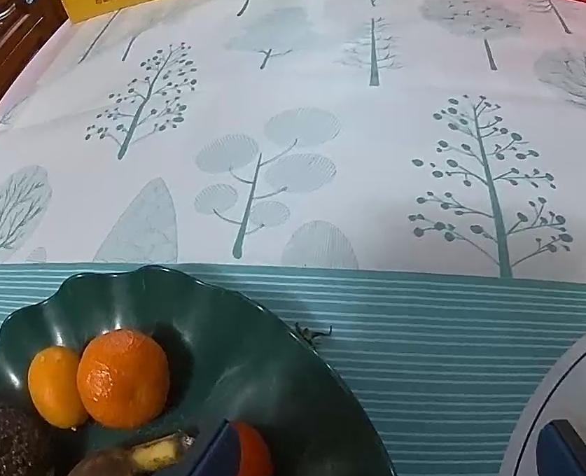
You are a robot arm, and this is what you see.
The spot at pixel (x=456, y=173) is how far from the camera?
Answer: Maybe 215 millimetres.
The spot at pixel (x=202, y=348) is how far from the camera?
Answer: Maybe 169 millimetres.
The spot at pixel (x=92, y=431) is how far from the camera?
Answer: Maybe 167 millimetres.
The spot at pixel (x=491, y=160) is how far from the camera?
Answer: Maybe 216 millimetres.
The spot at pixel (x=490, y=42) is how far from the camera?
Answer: Maybe 278 millimetres.
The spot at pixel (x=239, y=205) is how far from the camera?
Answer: Maybe 225 millimetres.
